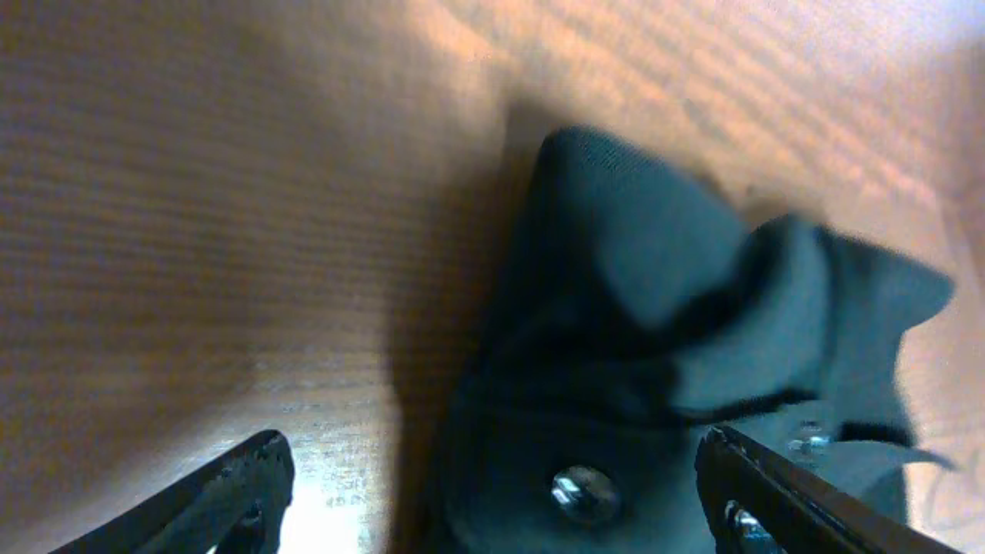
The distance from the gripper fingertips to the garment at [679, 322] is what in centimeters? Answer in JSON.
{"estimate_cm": 5.9}
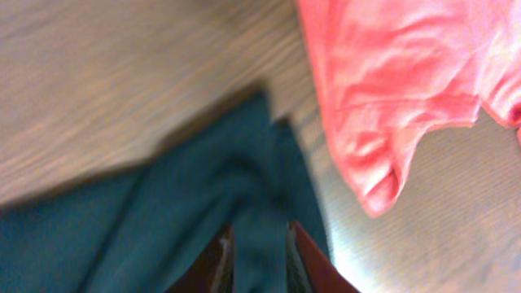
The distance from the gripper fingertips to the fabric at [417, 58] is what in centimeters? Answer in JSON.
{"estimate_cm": 17.0}
